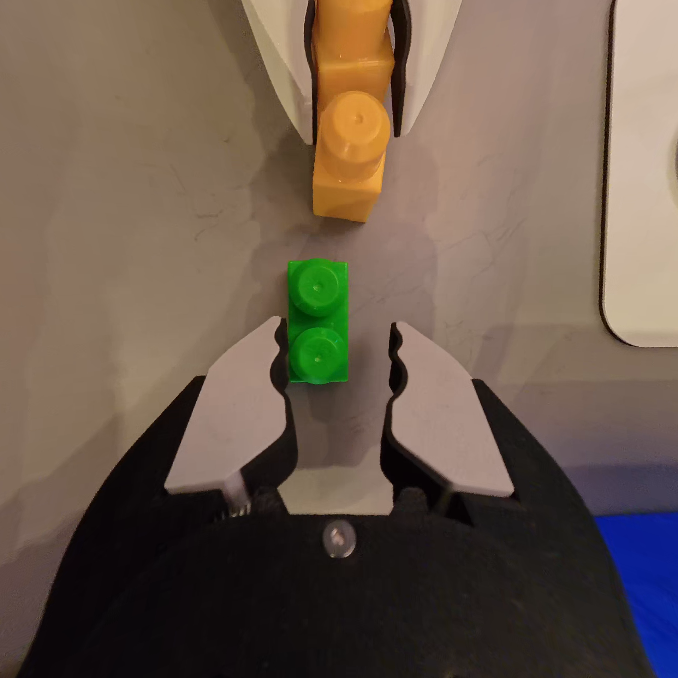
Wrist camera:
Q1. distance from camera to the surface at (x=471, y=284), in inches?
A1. 6.8 in.

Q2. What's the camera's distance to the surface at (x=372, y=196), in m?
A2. 0.132 m.

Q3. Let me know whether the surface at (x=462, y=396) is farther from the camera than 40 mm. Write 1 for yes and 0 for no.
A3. 1

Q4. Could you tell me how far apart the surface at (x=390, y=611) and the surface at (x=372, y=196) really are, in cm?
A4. 13.9 cm.

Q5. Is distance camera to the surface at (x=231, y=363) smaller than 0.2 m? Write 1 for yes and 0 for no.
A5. 1

